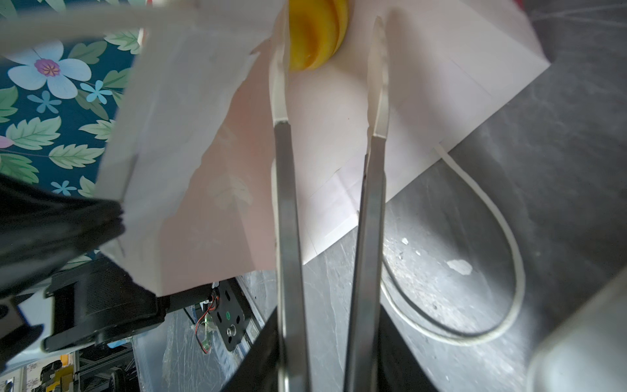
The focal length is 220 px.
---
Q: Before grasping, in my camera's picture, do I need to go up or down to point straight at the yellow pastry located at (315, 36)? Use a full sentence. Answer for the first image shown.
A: Per the wrist feed, pointing the jaws at the yellow pastry located at (315, 36) needs a move up.
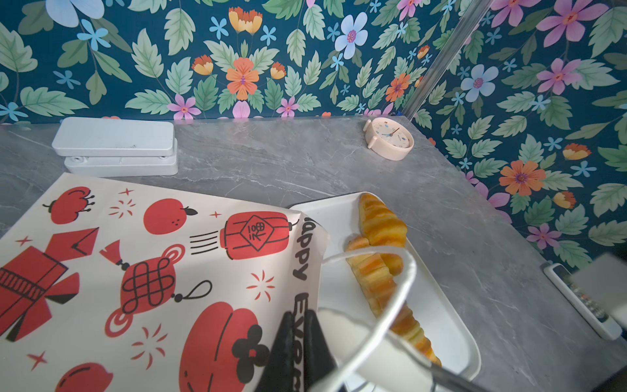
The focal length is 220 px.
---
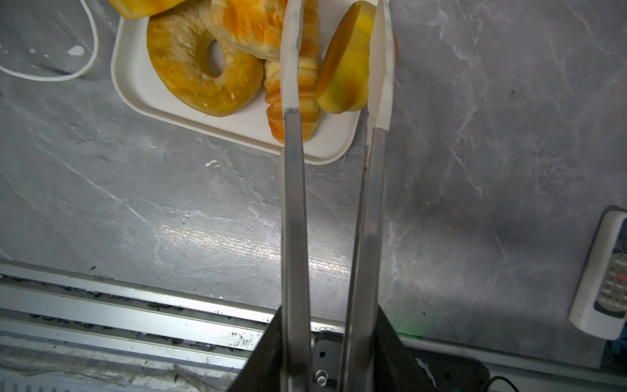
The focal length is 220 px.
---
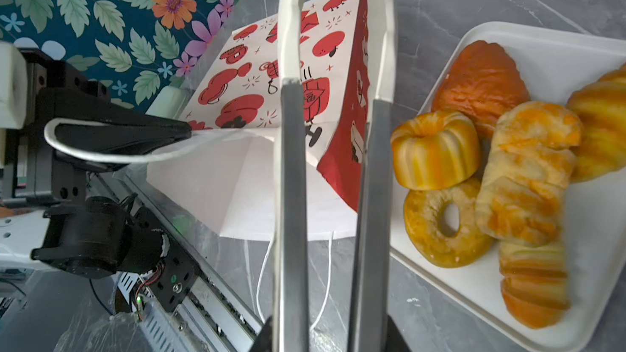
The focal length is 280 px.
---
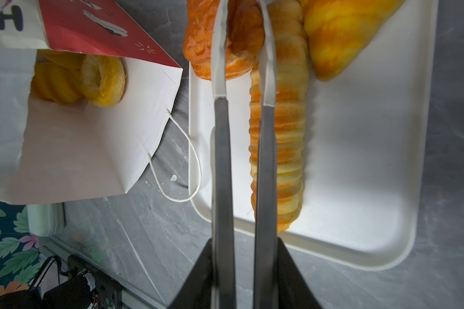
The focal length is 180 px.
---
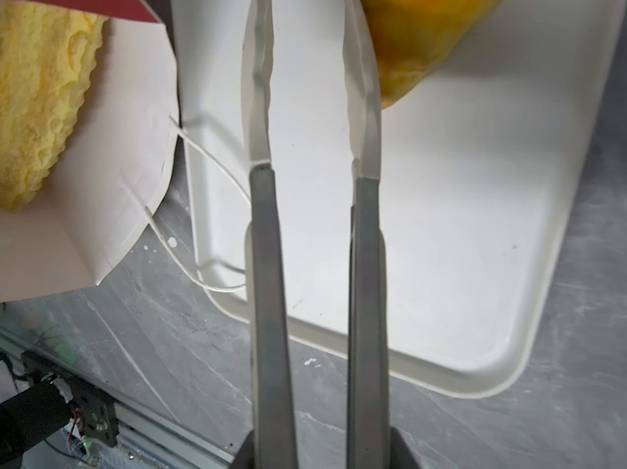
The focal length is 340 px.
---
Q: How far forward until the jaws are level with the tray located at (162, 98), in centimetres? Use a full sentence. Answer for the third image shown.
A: Along where the gripper points, the separation between its tips and the tray located at (162, 98) is 15.9 cm.
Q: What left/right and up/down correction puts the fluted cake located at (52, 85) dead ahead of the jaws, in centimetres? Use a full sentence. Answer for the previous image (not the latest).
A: Lining up the fingers on the fluted cake located at (52, 85) means moving them 32.7 cm left and 3.6 cm up.
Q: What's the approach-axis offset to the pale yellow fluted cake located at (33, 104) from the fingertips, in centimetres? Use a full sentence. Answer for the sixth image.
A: Only counting the approach direction, the pale yellow fluted cake located at (33, 104) is forward of the fingertip plane by 20.6 cm.
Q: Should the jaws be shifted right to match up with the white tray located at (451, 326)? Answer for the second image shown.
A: Yes.
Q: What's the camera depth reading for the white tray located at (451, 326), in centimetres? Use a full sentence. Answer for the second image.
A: The white tray located at (451, 326) sits 34.3 cm from the camera.
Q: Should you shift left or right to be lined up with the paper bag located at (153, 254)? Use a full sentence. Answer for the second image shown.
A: The side of the gripper that the paper bag located at (153, 254) is on is the left.
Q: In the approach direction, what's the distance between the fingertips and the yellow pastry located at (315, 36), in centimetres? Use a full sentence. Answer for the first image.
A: Along the tool axis, the yellow pastry located at (315, 36) sits beyond the tool tip by 13.2 cm.
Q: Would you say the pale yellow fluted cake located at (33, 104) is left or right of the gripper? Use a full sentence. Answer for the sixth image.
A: The side of the gripper that the pale yellow fluted cake located at (33, 104) is on is the left.
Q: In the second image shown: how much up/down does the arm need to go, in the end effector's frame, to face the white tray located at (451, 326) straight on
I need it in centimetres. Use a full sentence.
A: In the gripper frame, the vertical correction needed to align with the white tray located at (451, 326) is 23.4 cm down.
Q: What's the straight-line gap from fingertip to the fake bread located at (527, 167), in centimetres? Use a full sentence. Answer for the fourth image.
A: The gap from the gripper tips to the fake bread located at (527, 167) is around 21.0 cm.
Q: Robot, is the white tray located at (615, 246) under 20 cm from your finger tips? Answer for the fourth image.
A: No.
